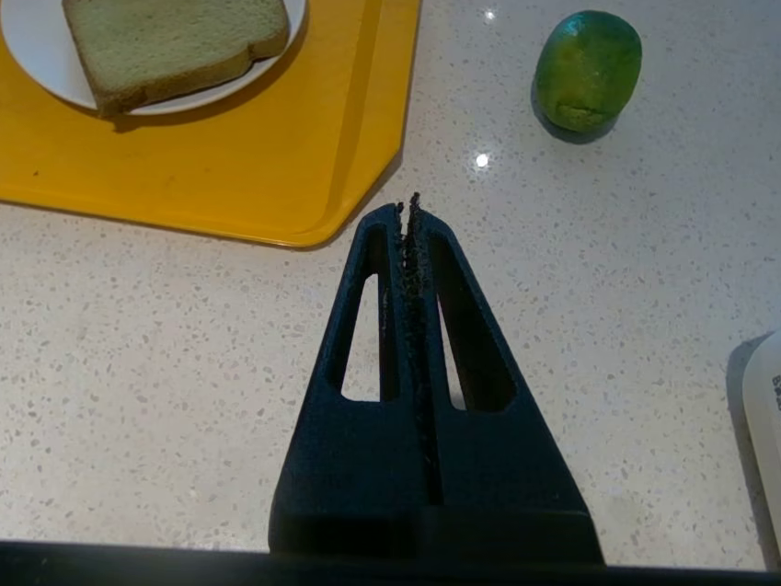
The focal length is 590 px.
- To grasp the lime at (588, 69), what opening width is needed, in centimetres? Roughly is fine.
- 6 cm
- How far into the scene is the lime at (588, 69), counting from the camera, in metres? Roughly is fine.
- 0.33 m
